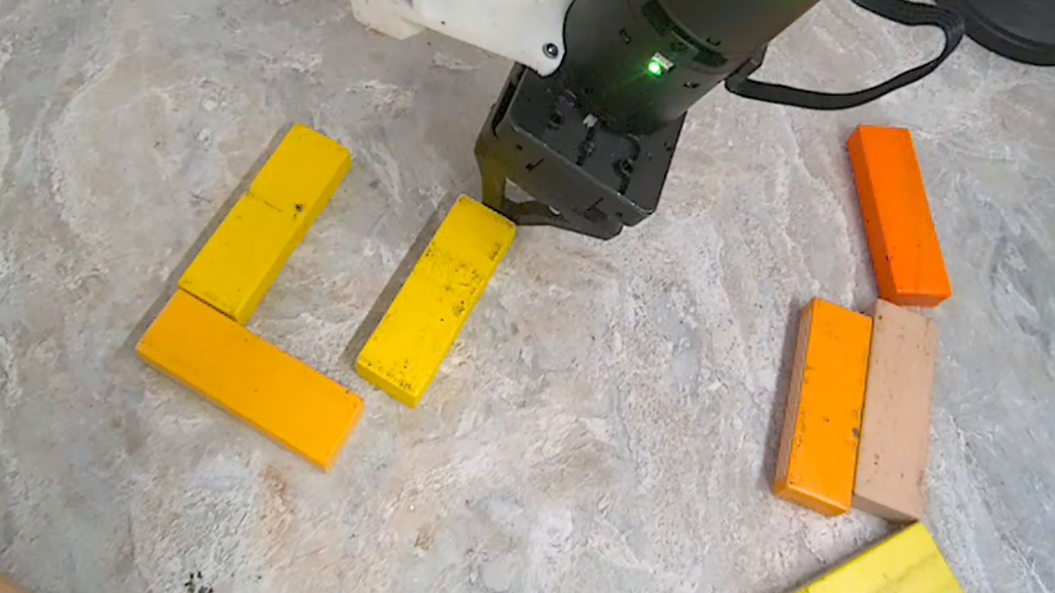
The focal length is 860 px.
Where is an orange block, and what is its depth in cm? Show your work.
Pixel: (911, 274)
Edge pixels: (872, 126), (919, 306)
Size in pixels = sqrt((919 - 872)**2 + (306 - 126)**2) = 186 px
Physical size ~ 9.0 cm
Depth = focal length * physical size / size in pixels = 860 * 9.0 / 186 = 41.6 cm
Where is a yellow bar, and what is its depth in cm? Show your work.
Pixel: (409, 348)
Edge pixels: (383, 389), (488, 209)
Size in pixels = sqrt((488 - 383)**2 + (389 - 209)**2) = 208 px
Physical size ~ 8.7 cm
Depth = focal length * physical size / size in pixels = 860 * 8.7 / 208 = 36.0 cm
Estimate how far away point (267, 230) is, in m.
0.37
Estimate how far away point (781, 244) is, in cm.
41.6
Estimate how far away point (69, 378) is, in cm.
34.2
